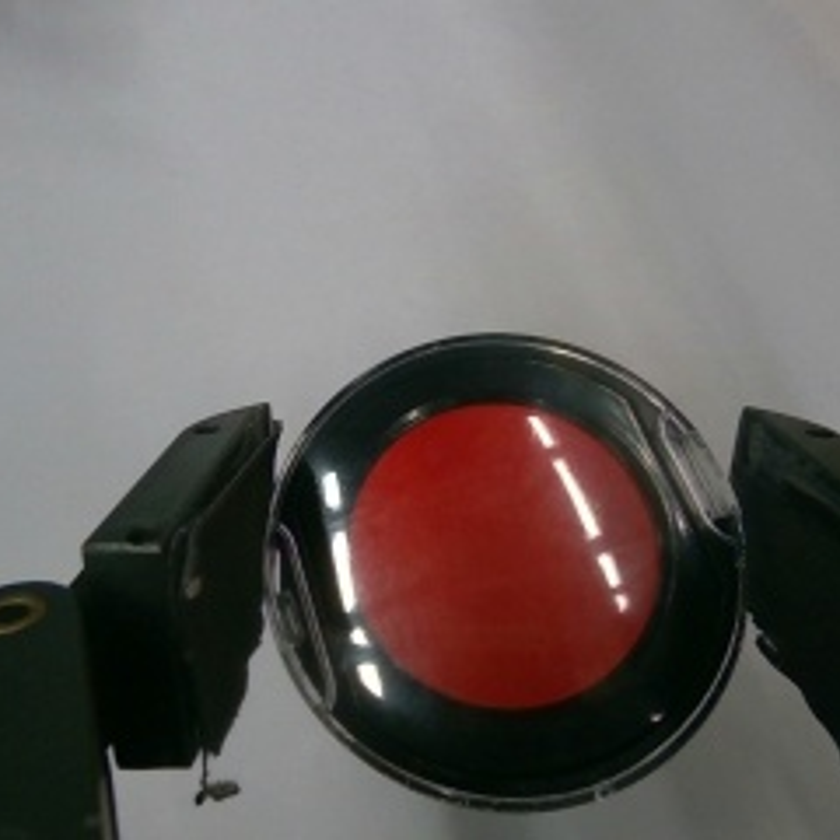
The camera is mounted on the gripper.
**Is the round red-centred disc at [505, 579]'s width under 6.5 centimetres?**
yes

